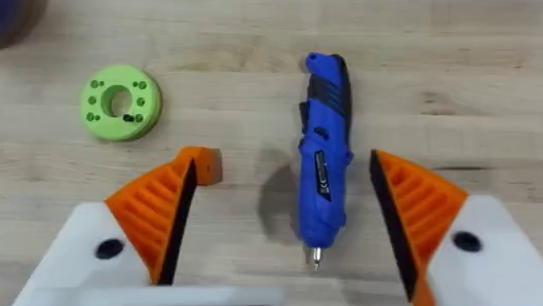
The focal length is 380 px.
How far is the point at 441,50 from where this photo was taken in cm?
41.5

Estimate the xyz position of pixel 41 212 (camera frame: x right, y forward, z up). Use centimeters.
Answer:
(-26.6, 44.2, -6.8)

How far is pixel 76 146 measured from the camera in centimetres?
44.5

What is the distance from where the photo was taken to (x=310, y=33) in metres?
0.431

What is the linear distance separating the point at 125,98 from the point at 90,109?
0.131 ft

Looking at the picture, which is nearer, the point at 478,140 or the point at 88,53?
the point at 478,140

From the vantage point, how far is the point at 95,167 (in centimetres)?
44.1

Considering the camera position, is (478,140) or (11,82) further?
(11,82)

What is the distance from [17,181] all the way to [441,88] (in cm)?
50.0

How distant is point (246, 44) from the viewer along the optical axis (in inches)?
17.22

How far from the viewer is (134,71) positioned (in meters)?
0.425

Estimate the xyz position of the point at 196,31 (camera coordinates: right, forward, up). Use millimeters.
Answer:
(-90, 445, 146)

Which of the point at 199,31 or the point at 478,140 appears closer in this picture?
the point at 478,140

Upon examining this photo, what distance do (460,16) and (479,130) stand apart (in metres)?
0.132

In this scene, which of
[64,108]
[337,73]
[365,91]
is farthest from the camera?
[64,108]

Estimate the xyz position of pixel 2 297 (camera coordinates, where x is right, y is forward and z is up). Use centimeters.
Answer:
(-30.5, 43.7, -16.3)

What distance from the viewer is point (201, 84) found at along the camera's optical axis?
438mm

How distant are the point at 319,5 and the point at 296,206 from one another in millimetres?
235

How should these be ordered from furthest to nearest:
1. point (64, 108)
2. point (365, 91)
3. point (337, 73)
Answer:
1. point (64, 108)
2. point (365, 91)
3. point (337, 73)

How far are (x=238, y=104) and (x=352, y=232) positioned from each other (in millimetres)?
191

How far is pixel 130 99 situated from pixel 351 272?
317 mm

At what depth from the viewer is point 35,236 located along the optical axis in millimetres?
440

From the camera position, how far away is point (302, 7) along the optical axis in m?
0.435
